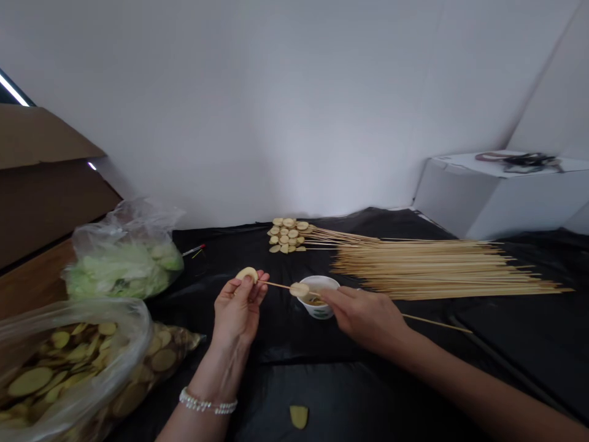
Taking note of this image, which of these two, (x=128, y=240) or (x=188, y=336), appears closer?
(x=188, y=336)

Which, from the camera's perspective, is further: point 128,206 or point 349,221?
point 349,221

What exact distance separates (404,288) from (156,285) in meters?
0.523

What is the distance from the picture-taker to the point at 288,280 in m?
0.426

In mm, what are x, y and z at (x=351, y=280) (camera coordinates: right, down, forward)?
(126, 174, 425)

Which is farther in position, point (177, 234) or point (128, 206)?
point (177, 234)

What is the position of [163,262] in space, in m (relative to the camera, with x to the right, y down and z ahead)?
(-0.323, 0.136, 0.457)

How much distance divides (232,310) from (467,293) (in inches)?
16.34

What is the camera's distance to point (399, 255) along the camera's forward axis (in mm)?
448

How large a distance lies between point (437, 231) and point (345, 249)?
27.5 cm

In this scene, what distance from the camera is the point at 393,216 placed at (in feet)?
2.144

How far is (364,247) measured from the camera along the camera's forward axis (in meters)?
0.502

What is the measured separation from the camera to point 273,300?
38.8 centimetres

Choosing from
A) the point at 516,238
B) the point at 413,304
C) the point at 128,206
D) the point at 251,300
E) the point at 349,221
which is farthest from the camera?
the point at 349,221

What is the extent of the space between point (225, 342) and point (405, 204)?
28.21 inches

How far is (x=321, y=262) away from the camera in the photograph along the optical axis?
481 millimetres

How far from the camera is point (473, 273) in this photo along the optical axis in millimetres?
392

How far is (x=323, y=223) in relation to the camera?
2.203 feet

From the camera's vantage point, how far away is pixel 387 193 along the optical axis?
2.224ft

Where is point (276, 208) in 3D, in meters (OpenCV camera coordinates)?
(-0.063, -0.059, 0.672)

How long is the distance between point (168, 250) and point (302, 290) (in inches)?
13.95

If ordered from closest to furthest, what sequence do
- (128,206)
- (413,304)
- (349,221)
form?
1. (413,304)
2. (128,206)
3. (349,221)

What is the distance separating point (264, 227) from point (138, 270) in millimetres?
376
